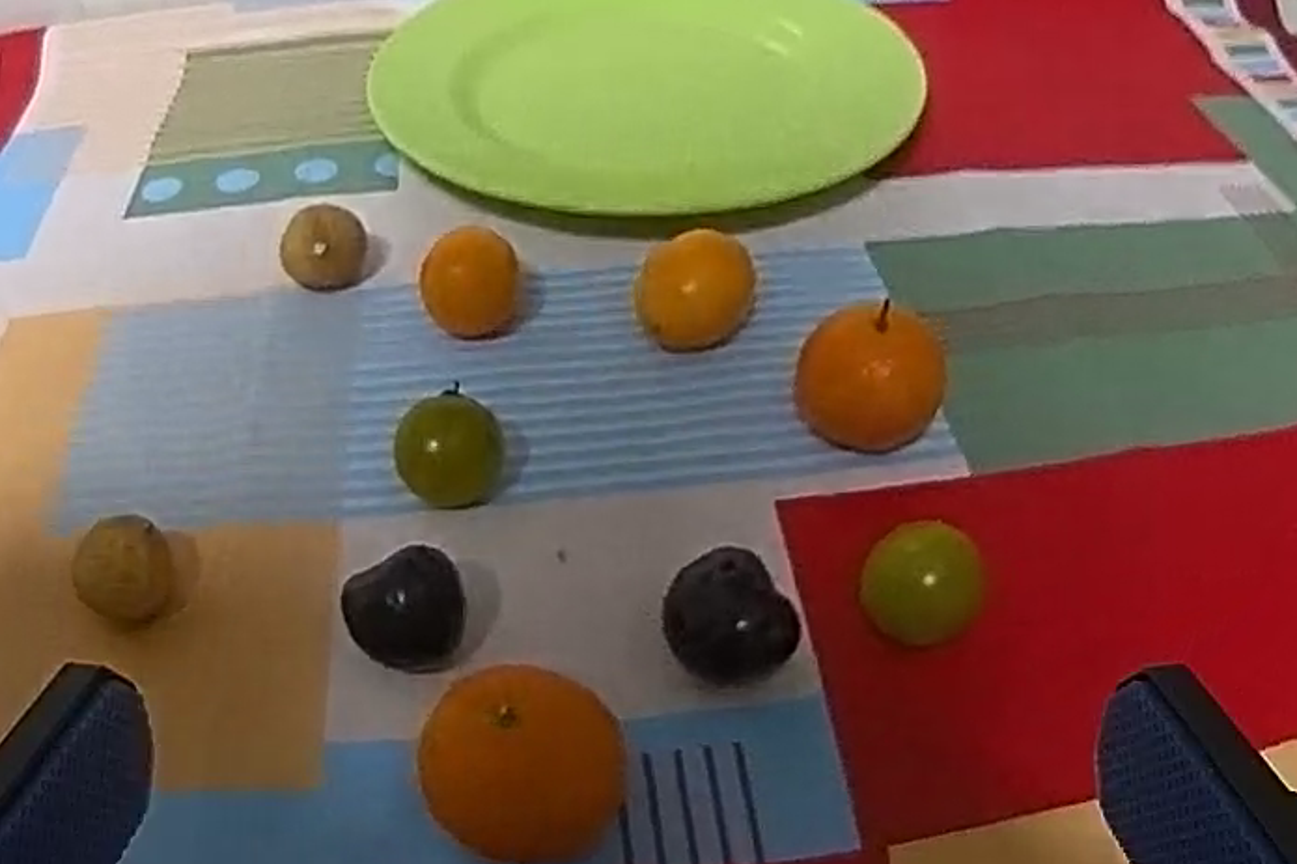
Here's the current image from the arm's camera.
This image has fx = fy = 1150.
If you cut out the big round orange at (519, 758) and the small shiny green fruit at (924, 581) and pasted them in a row reversing their left-to-right order, which would be leftmost, the big round orange at (519, 758) or the small shiny green fruit at (924, 581)?
The small shiny green fruit
If a scanner swept across the photo starting from its right edge, which would it reach first, the small shiny green fruit at (924, 581) or the big round orange at (519, 758)?
The small shiny green fruit
With pixel rows counted downward from the top edge, which has the smaller row number, the small shiny green fruit at (924, 581) or the big round orange at (519, 758)?
The small shiny green fruit
